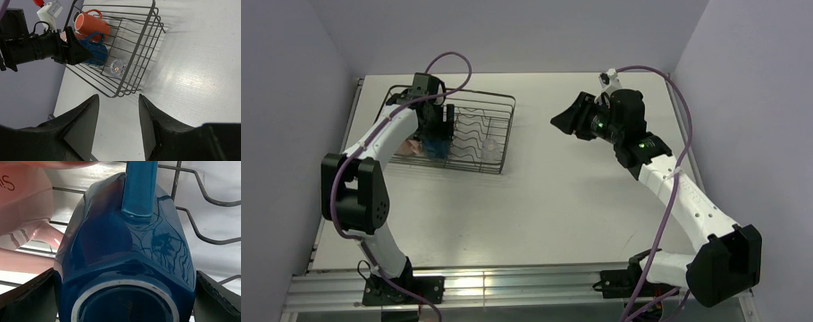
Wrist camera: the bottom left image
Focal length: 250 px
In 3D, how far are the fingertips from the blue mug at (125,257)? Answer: It measures 5.0 cm.
